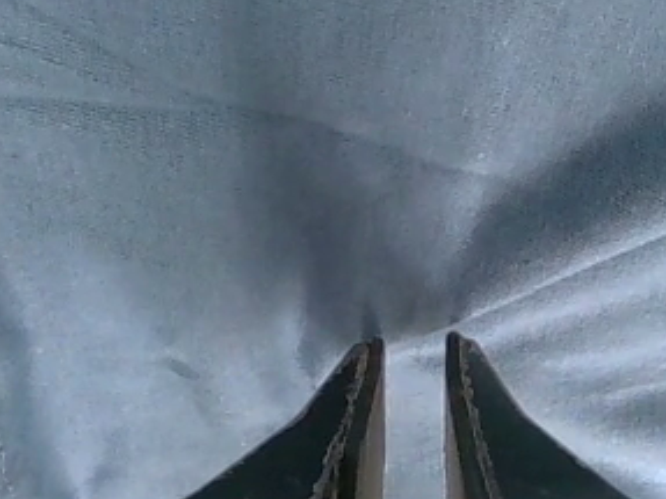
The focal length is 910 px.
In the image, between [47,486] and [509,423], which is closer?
[509,423]

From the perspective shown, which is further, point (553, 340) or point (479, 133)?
point (553, 340)

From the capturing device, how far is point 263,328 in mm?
156

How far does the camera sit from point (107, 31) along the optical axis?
11.6cm

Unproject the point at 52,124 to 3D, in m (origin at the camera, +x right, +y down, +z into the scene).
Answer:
(-0.038, -0.017, 0.127)

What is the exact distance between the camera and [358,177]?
0.134 m

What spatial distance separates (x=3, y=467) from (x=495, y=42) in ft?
0.383

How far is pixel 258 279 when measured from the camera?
0.148m

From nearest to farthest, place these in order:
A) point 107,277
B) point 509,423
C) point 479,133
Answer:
point 509,423
point 479,133
point 107,277

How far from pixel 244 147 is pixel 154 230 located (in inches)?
0.86

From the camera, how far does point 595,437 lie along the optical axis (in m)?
0.179

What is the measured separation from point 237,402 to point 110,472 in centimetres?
3.3

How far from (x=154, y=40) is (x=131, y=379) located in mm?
71

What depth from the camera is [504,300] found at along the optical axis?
0.479 feet

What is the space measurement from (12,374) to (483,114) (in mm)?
91

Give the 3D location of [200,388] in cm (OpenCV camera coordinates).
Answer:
(-2.4, 2.5, 16.9)

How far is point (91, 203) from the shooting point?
0.137 meters

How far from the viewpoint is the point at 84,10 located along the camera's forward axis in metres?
0.114

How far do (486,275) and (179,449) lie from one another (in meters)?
0.075

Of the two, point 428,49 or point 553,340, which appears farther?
point 553,340

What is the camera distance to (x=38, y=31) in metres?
0.116

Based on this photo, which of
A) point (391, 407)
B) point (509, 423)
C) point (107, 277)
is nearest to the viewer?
point (509, 423)

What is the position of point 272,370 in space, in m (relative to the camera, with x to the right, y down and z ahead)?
(-0.010, 0.021, 0.164)
